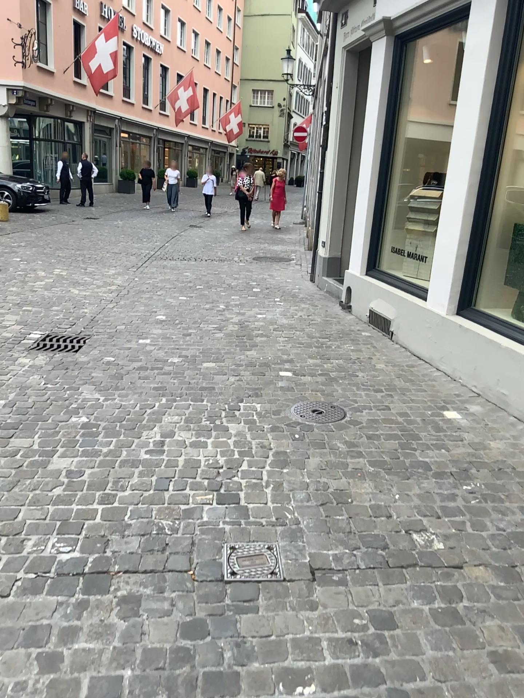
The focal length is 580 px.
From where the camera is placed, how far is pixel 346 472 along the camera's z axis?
278 cm

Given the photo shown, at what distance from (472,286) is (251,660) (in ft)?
11.1

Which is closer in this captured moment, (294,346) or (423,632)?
(423,632)

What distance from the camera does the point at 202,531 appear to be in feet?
7.43

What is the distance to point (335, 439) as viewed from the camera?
3135 millimetres

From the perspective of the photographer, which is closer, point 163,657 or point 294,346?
point 163,657

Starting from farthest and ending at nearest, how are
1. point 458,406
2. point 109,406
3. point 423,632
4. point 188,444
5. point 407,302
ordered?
1. point 407,302
2. point 458,406
3. point 109,406
4. point 188,444
5. point 423,632

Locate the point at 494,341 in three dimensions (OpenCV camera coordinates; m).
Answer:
(1.52, 0.00, 3.79)

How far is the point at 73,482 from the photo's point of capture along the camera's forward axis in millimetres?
2574

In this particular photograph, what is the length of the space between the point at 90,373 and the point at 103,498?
1682mm

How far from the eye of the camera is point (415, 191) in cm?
480

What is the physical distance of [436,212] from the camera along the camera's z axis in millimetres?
4414

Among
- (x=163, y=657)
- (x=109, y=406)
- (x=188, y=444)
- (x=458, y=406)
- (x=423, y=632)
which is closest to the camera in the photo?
(x=163, y=657)

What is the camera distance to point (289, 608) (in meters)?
1.87

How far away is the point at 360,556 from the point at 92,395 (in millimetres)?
2086

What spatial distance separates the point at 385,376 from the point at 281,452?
151cm

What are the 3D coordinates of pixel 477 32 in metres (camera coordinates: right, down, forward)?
(1.41, -2.01, 3.77)

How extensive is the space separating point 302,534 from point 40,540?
0.99 metres

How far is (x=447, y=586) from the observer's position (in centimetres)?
199

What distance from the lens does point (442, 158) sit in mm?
4348

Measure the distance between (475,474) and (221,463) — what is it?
1225mm

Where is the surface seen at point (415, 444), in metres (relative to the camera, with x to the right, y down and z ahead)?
(0.82, 0.55, 3.11)

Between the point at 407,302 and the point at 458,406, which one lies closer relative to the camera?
the point at 458,406
